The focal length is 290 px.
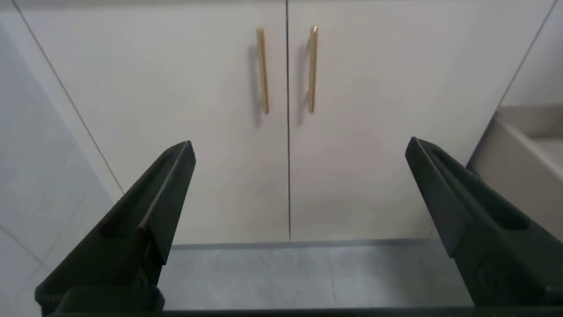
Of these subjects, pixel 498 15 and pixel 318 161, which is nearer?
pixel 498 15

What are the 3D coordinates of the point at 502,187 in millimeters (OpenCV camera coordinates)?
(434, 49, 547)

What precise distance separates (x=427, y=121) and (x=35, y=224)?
2.432 ft

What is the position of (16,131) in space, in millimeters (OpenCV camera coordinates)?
(-442, -50, 477)

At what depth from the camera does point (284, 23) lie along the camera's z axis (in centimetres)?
41.7

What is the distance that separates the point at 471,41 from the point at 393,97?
13.8cm

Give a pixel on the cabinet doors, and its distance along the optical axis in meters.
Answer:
(369, 105), 0.515 meters

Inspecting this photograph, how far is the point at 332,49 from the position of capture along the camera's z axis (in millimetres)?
445

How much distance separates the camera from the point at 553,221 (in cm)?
44.5

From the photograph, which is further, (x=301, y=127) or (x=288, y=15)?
(x=301, y=127)

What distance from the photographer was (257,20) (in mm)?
415

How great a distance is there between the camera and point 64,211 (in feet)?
1.849

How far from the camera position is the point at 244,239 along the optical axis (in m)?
0.802

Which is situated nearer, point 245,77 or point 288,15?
point 288,15

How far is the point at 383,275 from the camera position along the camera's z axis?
2.799ft

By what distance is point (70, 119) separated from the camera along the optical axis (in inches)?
20.94

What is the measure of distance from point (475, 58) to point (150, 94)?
1.790 ft

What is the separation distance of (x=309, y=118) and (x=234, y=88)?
5.74 inches
